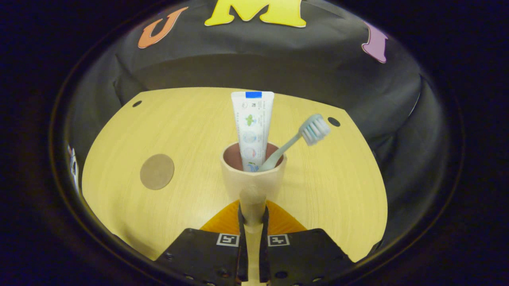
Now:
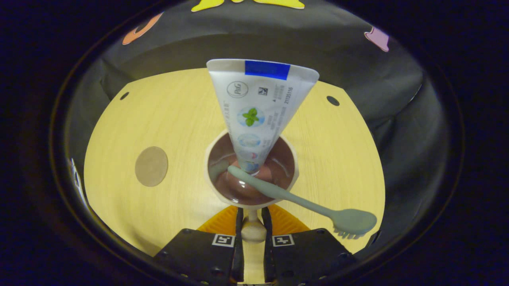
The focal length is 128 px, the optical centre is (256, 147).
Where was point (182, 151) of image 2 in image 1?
[189, 161]
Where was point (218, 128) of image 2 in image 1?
[225, 143]
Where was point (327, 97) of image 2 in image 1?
[329, 118]
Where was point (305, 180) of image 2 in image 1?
[305, 194]
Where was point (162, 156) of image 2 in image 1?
[169, 163]
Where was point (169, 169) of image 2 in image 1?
[174, 176]
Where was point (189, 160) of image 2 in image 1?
[195, 170]
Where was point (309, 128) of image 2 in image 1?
[310, 146]
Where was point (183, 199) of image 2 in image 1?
[183, 205]
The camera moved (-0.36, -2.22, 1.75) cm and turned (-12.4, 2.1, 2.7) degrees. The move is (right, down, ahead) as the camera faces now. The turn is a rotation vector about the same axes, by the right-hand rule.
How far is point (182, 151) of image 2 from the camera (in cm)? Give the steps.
Same point in image 1: (189, 161)
Lens distortion: too large to triangulate
Depth ≈ 23.3 cm
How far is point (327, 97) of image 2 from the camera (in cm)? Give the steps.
Same point in image 1: (329, 118)
Lens distortion: too large to triangulate
Depth ≈ 37.1 cm
